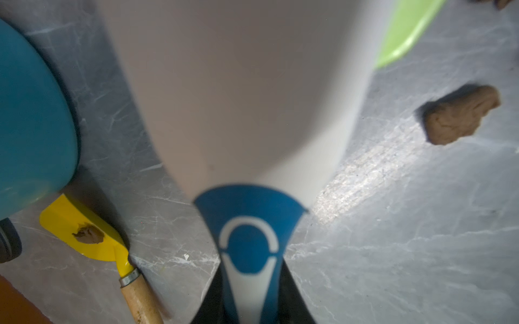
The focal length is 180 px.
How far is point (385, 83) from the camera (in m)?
0.10
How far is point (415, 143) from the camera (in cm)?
10.1
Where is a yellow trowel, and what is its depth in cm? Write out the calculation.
Pixel: (67, 218)
Endpoints: (53, 202), (156, 308)
Span in the image = sqrt((156 - 53)^2 + (308 - 202)^2) = 148 px
Physical span: about 14.6 cm
Distance = focal length * physical span / span in the image = 180 * 14.6 / 148 = 17.8 cm
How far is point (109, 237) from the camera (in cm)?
18.5
